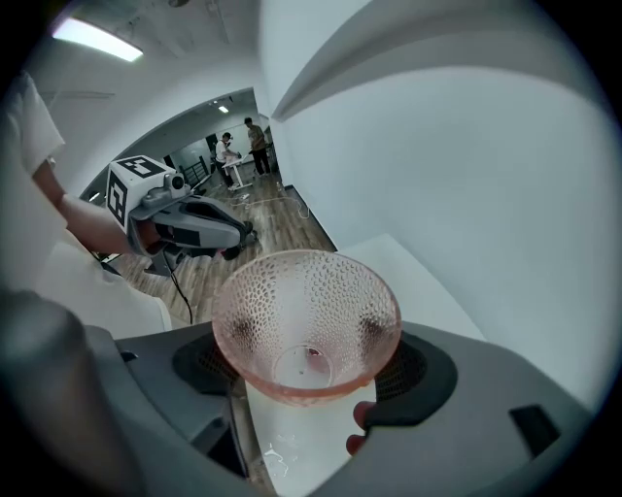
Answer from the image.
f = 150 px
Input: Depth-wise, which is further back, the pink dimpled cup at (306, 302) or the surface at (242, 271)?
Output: the pink dimpled cup at (306, 302)
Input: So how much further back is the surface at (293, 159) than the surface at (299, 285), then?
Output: 218.3cm
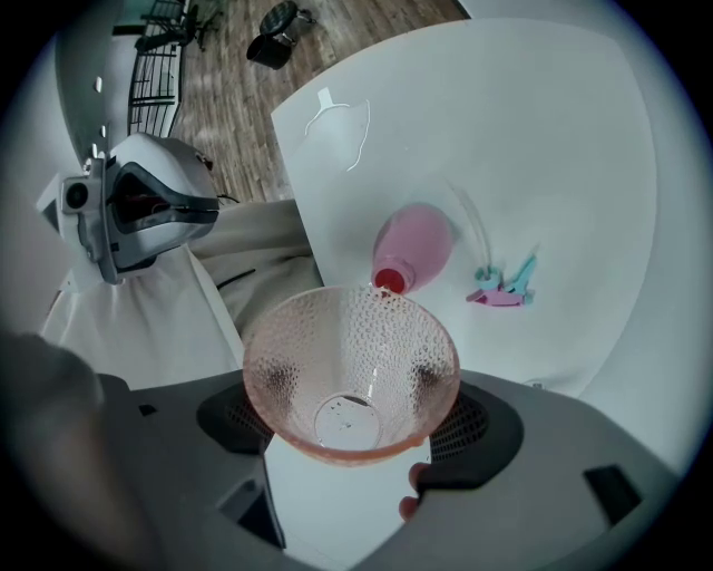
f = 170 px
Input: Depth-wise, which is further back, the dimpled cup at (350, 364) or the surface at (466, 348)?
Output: the surface at (466, 348)
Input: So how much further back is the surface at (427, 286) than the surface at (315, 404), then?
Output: 15.9cm
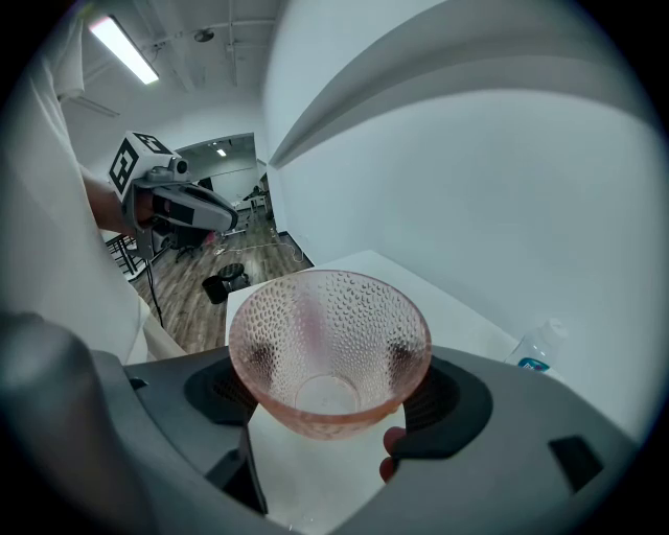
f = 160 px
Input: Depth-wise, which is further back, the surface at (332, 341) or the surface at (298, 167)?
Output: the surface at (298, 167)
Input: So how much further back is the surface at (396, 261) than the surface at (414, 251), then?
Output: 10.0cm
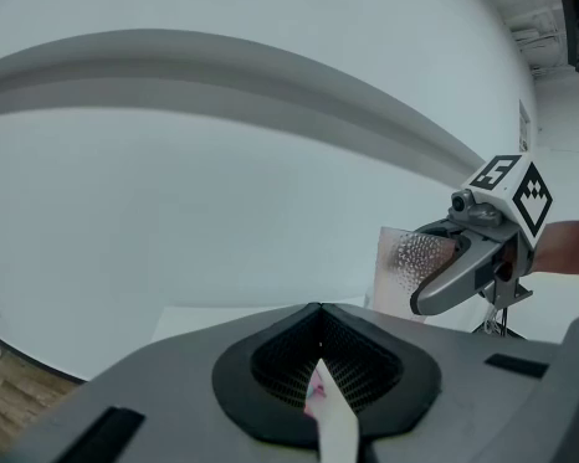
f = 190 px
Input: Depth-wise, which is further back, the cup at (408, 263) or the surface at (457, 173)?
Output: the surface at (457, 173)
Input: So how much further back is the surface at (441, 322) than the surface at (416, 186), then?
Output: 38.5cm
